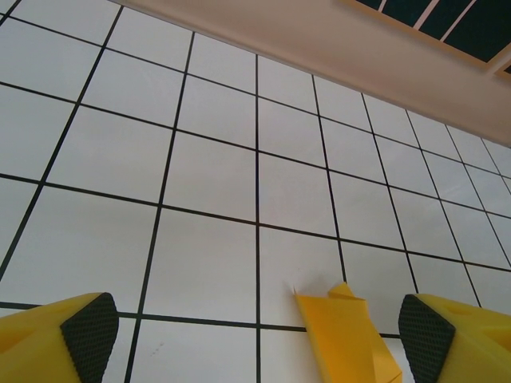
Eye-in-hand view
What's the z-distance of the orange-yellow paper at (352, 353) from the camera?
Answer:
Roughly 26.7 centimeters
In the wrist-mounted camera's frame, is an up or a down shift needed to point at the orange-yellow paper at (352, 353)?
Answer:
Down
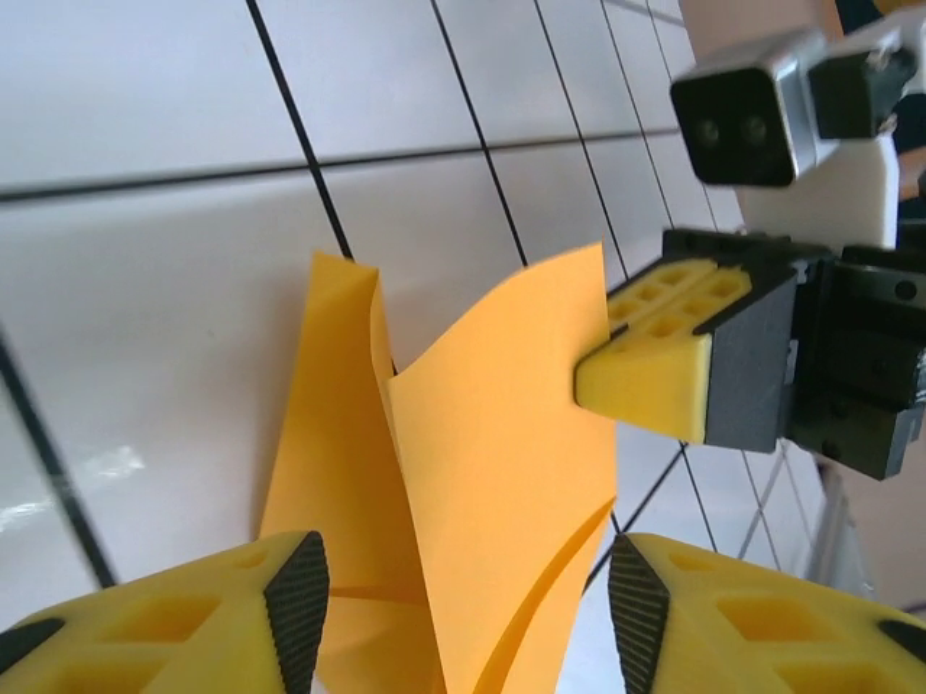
What's the z-distance of the paper at (460, 513) from the camera?
Answer:
Roughly 13.4 centimeters
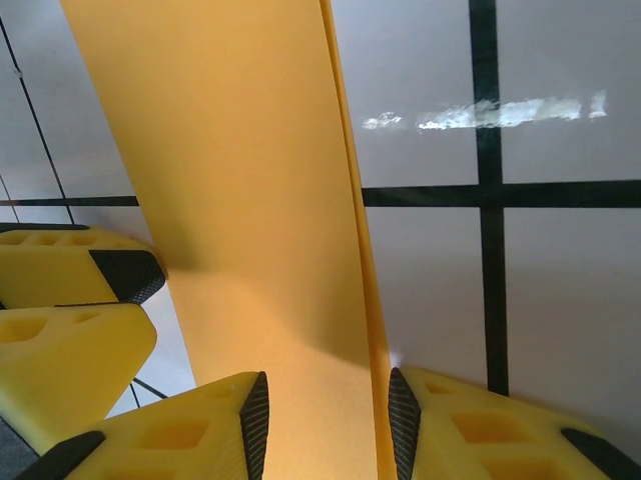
What's the z-distance of the yellow bar at (216, 90) from the camera?
Answer:
Roughly 10.0 centimeters
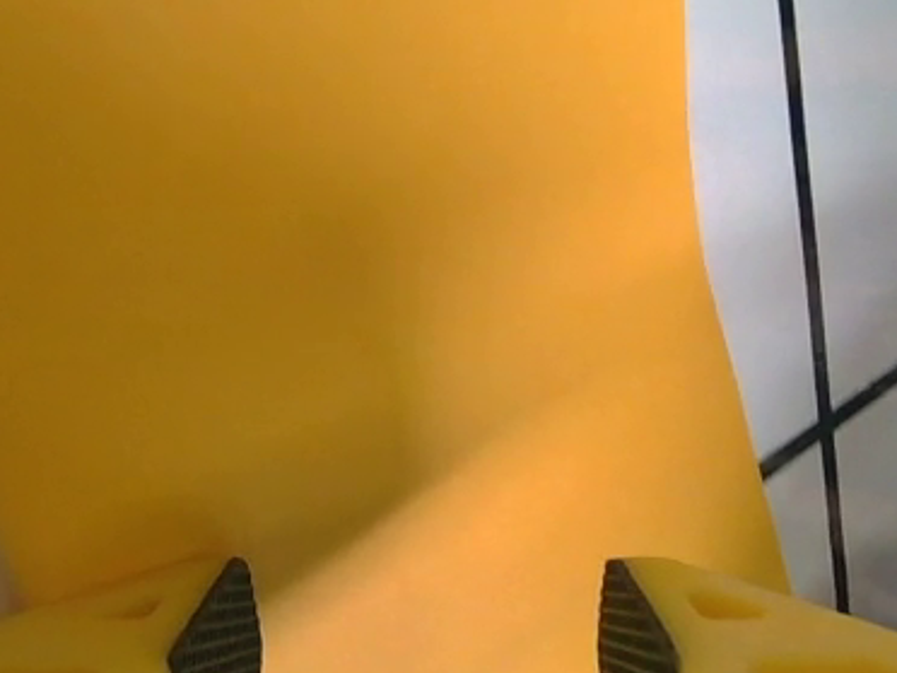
What's the z-distance of the orange-yellow paper at (239, 102) from the camera?
Answer:
Roughly 9.1 centimeters
